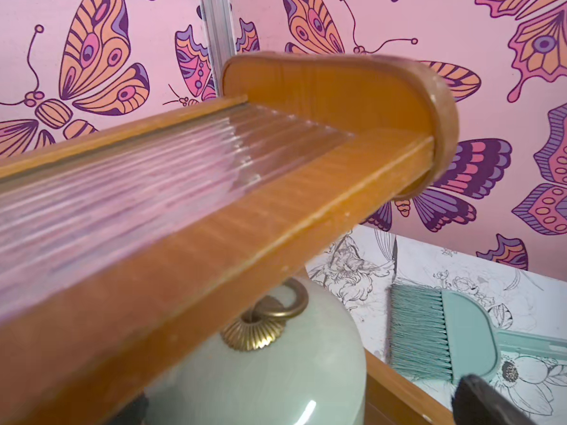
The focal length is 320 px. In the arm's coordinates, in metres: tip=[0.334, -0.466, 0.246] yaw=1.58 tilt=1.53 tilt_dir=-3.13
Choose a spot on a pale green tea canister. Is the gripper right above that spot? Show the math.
Pale green tea canister: pixel (254, 424)
Where the gripper would land: (301, 390)
Error right in the image ≈ -0.013 m
Error up in the image ≈ -0.009 m
Image right, in the arm's axes = (cos(yaw), sin(yaw)) = (cos(1.58), sin(1.58)) = (-0.009, 1.000)
Image up, in the arm's axes = (-sin(yaw), cos(yaw)) = (-1.000, -0.009)
Move = error right × image right + error up × image up = -0.013 × (-0.009, 1.000) + (-0.009) × (-1.000, -0.009) = (0.009, -0.013) m
Target = tip + move = (0.334, -0.466) + (0.009, -0.013) = (0.343, -0.479) m
Length of the move = √(0.009² + (-0.013)²) = 0.016 m
Lined up (within 0.02 m)? 0.016 < 0.02, so yes
